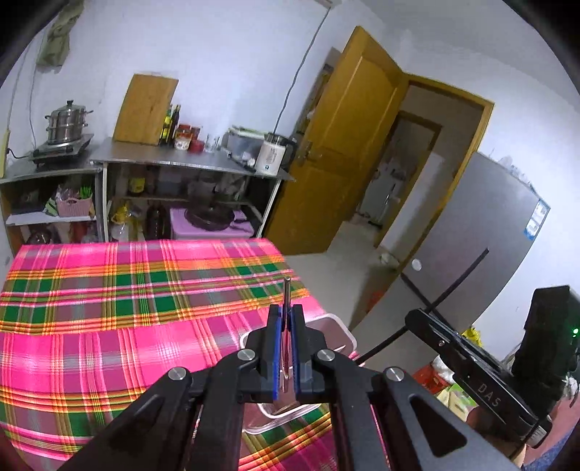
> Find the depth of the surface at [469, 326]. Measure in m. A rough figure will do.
0.76 meters.
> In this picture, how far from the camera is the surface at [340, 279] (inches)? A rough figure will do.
80 inches.
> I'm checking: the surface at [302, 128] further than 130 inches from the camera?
No.
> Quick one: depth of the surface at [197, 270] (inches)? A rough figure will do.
19 inches.
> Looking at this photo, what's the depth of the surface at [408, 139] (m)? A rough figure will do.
2.79 meters.
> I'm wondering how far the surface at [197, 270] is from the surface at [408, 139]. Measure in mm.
3617 millimeters.
